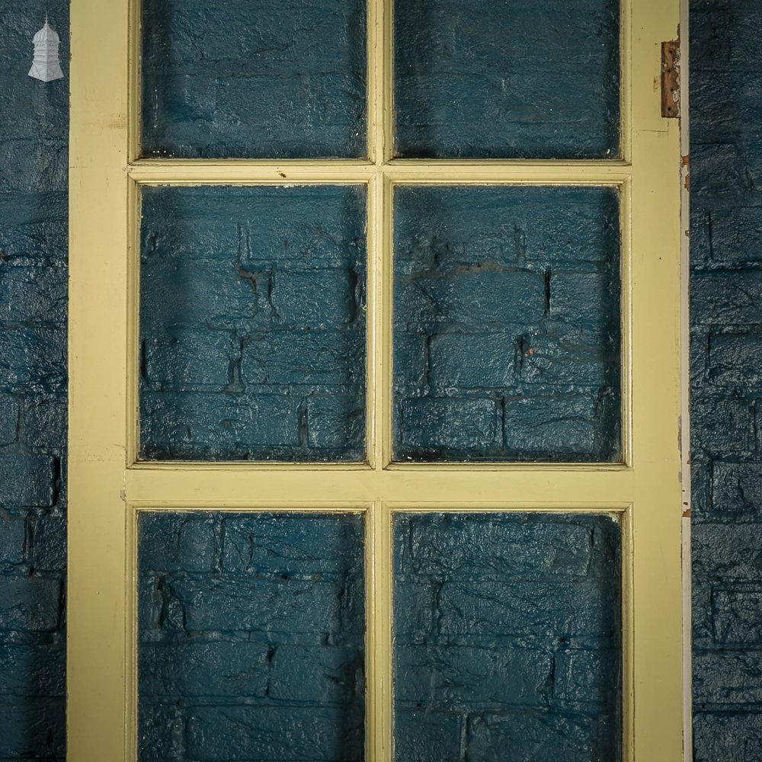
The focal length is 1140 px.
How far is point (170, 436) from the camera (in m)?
1.435
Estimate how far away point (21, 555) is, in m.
1.481
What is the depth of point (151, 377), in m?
1.441
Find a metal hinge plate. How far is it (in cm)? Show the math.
Position in the image: (670, 79)
Edge pixels: (670, 40), (670, 118)
Span in pixels = 118 - 40 = 78 px
Real span ~ 9.7 cm
Distance from the camera = focal length * real span / span in pixels = 1140 * 9.7 / 78 = 141.8 cm
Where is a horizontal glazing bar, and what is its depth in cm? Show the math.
Position in the image: (380, 488)
Edge pixels: (129, 488), (632, 488)
Span in pixels = 632 - 129 = 503 px
Real span ~ 62.0 cm
Distance from the camera = focal length * real span / span in pixels = 1140 * 62.0 / 503 = 140.5 cm
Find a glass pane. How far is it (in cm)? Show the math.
Position in the image: (506, 323)
Edge pixels: (504, 186), (510, 458)
Span in pixels = sqrt((510 - 504)**2 + (458 - 186)**2) = 272 px
Real span ~ 34.5 cm
Distance from the camera = focal length * real span / span in pixels = 1140 * 34.5 / 272 = 144.6 cm
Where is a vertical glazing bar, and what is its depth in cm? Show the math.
Position in the image: (374, 324)
Edge pixels: (374, 176), (374, 466)
Span in pixels = 466 - 176 = 290 px
Real span ~ 36.0 cm
Distance from the camera = focal length * real span / span in pixels = 1140 * 36.0 / 290 = 141.5 cm
